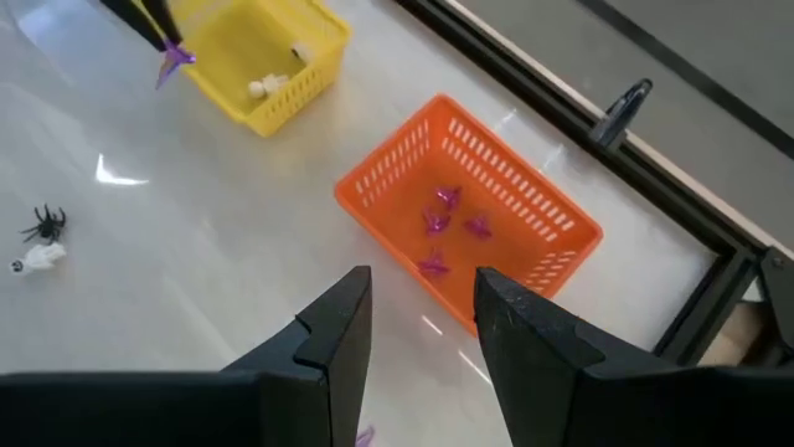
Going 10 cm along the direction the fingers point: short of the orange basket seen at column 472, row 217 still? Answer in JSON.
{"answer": true}
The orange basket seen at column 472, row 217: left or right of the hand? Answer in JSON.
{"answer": "right"}
